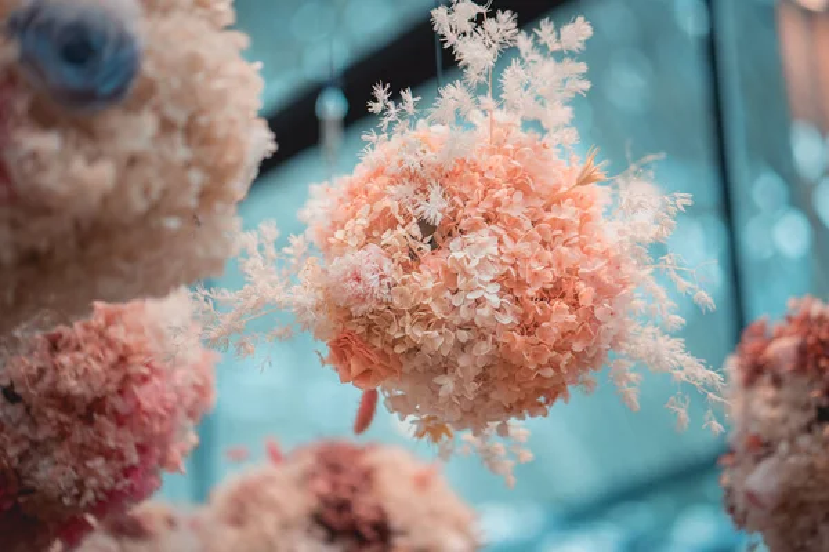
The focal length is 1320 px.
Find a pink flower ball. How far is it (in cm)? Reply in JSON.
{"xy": [469, 279], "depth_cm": 118.9}
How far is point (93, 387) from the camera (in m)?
1.273
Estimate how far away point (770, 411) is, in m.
1.420
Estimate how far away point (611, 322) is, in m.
1.211
